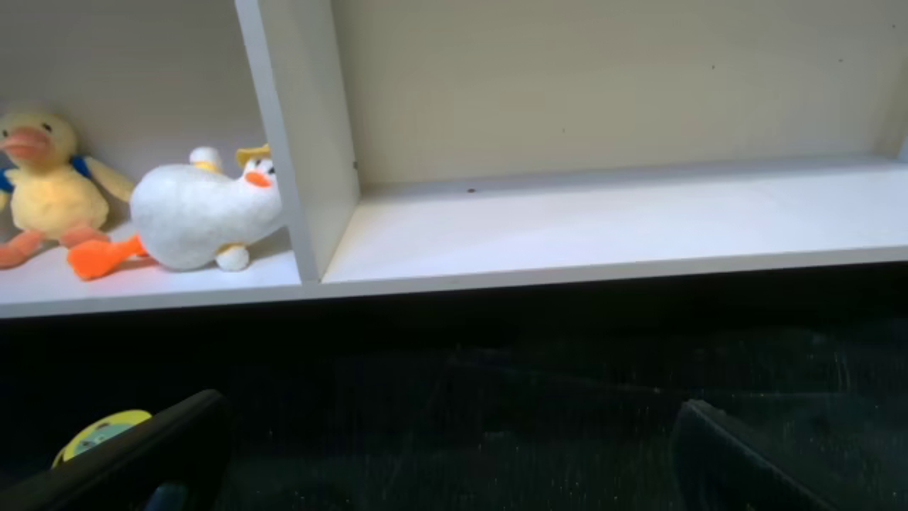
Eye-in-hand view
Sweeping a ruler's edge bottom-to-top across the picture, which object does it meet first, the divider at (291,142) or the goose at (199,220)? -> the goose
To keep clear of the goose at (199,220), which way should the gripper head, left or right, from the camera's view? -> right
